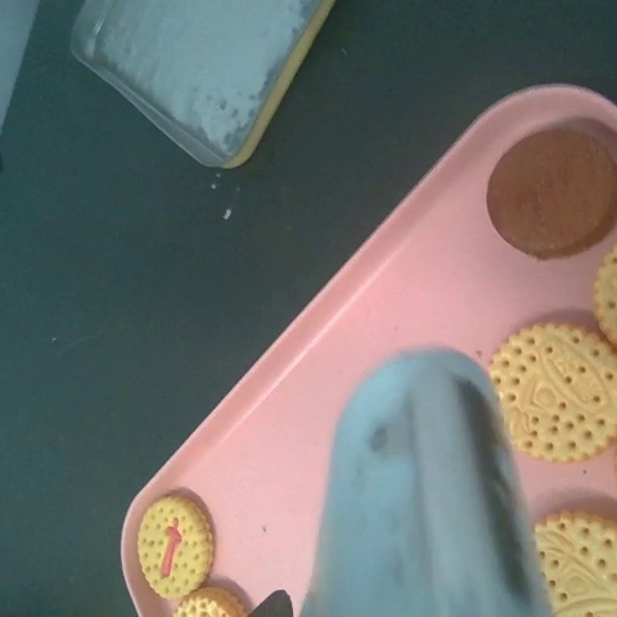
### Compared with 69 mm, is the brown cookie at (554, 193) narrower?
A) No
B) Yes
B)

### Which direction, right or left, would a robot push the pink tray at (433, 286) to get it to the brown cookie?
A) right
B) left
A)

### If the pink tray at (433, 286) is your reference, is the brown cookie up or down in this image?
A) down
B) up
B)

